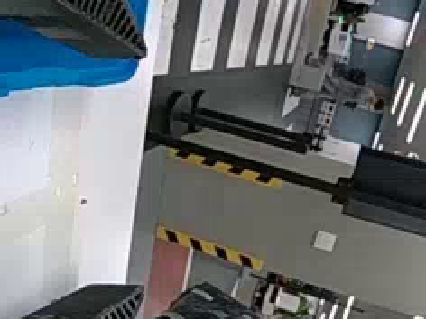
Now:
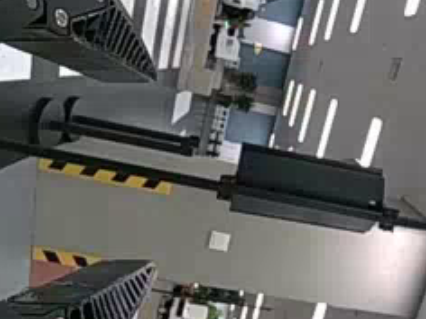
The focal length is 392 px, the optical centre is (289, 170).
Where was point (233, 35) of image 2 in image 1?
[346, 30]
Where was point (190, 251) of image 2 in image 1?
[295, 248]
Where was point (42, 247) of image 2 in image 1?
[165, 227]
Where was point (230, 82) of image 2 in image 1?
[338, 77]
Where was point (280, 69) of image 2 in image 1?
[391, 65]
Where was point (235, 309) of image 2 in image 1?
[325, 303]
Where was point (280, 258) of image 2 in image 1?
[386, 267]
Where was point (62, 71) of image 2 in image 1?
[193, 66]
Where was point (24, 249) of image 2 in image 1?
[150, 228]
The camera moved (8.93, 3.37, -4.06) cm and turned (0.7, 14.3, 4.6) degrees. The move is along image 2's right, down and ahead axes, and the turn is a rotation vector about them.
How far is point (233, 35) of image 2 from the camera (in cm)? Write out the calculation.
Same point in image 1: (346, 30)
Lens distortion: small
With the camera's turn undone = (346, 30) rotated by (-0.7, -14.3, -4.6) degrees = (237, 35)
Shift in x = 237 − 233 = 4 px, too small to triangulate
Depth ≈ 814.6 cm
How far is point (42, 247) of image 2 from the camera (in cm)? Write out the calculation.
Same point in image 1: (165, 227)
Lens distortion: small
With the camera's turn undone = (165, 227) rotated by (-0.7, -14.3, -4.6) degrees = (51, 254)
Shift in x = 51 − 42 = 9 px, too small to triangulate
Depth ≈ 235.7 cm
